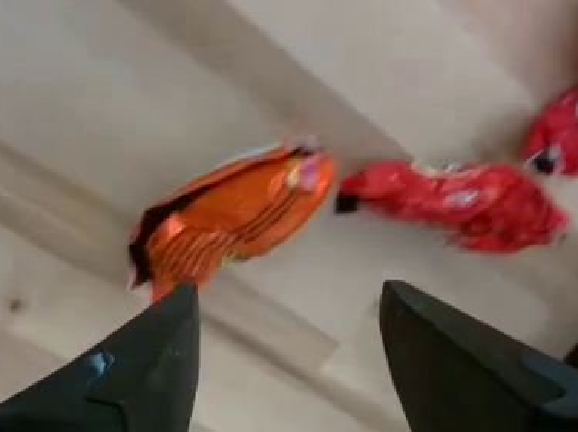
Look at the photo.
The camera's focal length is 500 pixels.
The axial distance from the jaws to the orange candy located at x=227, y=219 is 5.1cm.
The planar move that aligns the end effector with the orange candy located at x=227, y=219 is 2.0cm to the left and 0.2cm up.
